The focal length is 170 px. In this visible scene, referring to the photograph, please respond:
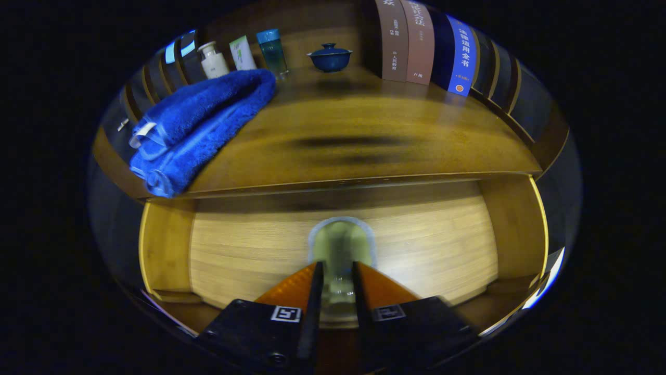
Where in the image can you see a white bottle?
[214, 60]

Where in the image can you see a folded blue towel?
(197, 125)

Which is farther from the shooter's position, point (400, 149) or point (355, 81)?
point (355, 81)

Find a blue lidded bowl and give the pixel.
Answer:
[330,57]

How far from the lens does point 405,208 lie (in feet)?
0.637

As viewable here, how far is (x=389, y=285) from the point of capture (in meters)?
0.095

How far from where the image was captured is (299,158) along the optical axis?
4.19 inches

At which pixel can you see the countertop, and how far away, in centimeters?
[364,140], 11.0 centimeters

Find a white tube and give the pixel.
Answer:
[242, 52]

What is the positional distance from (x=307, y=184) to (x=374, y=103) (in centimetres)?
11.4

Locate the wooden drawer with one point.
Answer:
(436, 245)

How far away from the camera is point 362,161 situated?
0.329ft

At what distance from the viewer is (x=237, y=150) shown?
0.120m

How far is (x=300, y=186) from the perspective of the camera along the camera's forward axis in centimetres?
9.8

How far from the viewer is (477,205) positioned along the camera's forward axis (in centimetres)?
18.4

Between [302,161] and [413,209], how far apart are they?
152 mm

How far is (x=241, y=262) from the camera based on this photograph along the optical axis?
0.178m

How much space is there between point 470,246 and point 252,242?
0.282m

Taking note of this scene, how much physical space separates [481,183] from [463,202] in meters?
0.057

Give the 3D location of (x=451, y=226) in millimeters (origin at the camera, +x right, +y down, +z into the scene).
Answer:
(145, 47, 177)

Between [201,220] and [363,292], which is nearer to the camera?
[363,292]

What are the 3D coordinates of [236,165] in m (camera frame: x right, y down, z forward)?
(-0.075, -0.025, 0.110)

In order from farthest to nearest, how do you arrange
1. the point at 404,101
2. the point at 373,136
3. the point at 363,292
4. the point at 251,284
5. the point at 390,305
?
1. the point at 251,284
2. the point at 404,101
3. the point at 373,136
4. the point at 363,292
5. the point at 390,305
